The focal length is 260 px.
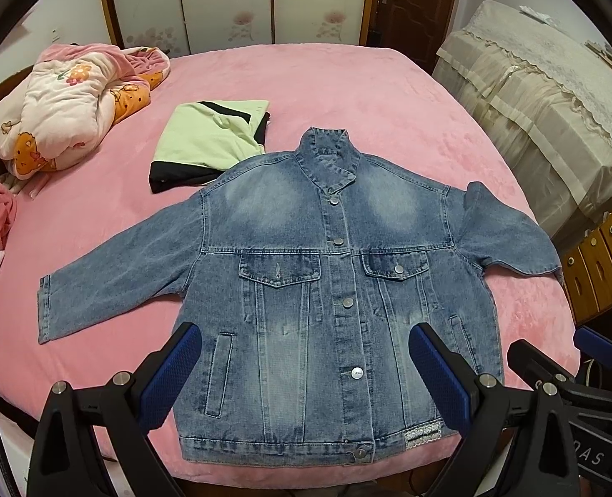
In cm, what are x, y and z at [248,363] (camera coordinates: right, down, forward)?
(-7.3, 14.8, 30.3)

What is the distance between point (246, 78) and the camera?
812 mm

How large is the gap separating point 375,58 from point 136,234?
130.3 centimetres

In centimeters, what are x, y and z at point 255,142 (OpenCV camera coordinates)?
(-10.7, -22.8, 51.1)

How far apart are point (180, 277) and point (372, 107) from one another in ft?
2.217

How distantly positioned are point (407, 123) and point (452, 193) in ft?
0.969

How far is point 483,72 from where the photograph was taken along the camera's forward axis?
94.3cm

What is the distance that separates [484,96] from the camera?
99.0 cm

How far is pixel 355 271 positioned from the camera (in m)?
0.366

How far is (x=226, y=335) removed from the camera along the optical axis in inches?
12.49

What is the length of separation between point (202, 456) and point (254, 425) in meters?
0.091

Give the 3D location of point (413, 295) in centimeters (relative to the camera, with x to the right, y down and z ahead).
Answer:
(15.6, 6.8, 34.6)

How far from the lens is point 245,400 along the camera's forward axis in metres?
0.279

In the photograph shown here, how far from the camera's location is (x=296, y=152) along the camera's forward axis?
494 mm

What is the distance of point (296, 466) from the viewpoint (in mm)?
239

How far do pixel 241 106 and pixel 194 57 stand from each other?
1062 millimetres

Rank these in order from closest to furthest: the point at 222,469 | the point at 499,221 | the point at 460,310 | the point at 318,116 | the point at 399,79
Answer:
the point at 222,469 < the point at 460,310 < the point at 499,221 < the point at 318,116 < the point at 399,79

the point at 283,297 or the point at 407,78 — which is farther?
the point at 407,78

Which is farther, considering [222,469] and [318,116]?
[318,116]

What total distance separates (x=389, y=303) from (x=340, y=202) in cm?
18.6

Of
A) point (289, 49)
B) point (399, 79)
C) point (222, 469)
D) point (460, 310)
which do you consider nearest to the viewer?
point (222, 469)

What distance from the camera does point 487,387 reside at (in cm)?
6.5

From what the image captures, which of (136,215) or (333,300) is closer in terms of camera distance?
(333,300)
